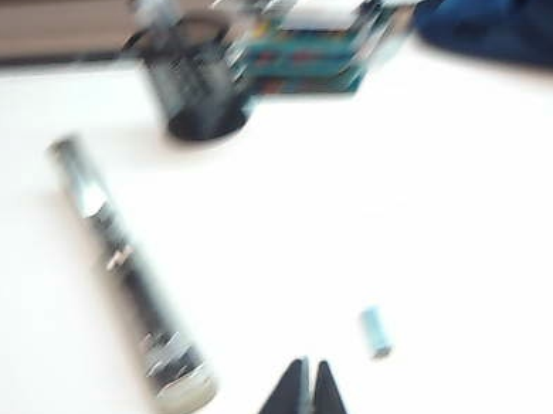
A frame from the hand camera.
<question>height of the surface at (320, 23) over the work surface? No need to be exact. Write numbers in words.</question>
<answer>Six centimetres.</answer>
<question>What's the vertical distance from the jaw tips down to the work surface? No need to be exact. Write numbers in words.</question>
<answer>Twenty-four centimetres.</answer>
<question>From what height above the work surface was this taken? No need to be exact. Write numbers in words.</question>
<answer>Thirty-two centimetres.</answer>
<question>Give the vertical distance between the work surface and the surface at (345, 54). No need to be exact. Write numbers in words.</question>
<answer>Three centimetres.</answer>
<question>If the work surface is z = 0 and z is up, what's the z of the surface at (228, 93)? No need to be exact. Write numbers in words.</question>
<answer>Four centimetres.</answer>
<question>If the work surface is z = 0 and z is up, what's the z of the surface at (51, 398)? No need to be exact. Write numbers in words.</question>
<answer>Zero centimetres.</answer>
